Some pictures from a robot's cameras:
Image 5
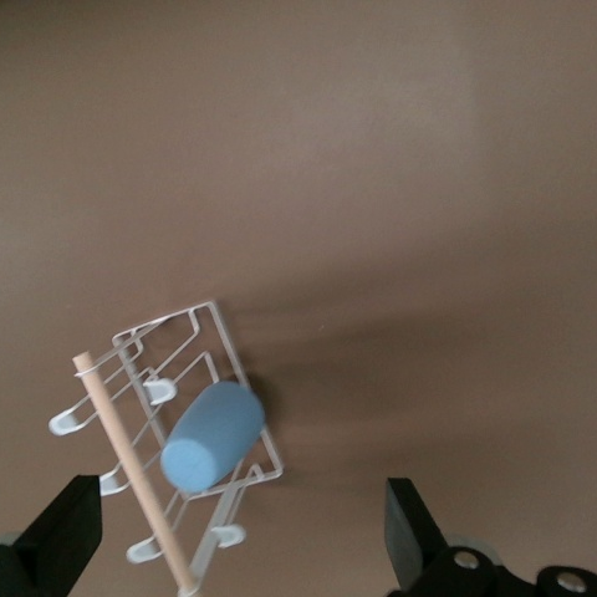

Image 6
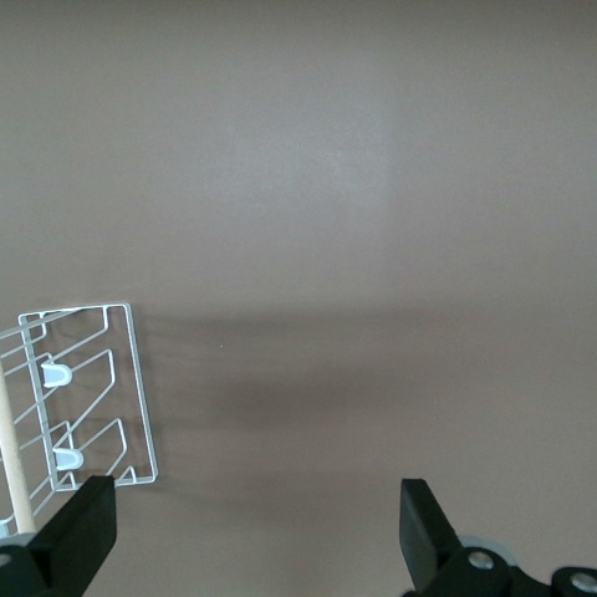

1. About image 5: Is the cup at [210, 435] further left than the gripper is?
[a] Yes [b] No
a
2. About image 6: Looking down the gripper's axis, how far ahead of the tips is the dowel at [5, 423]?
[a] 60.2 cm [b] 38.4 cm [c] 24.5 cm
c
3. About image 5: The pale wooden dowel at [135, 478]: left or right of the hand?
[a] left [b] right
a
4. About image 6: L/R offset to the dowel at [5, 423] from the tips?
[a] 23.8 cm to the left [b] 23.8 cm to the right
a
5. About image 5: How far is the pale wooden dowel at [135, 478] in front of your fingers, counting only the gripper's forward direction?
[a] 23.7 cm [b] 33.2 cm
a
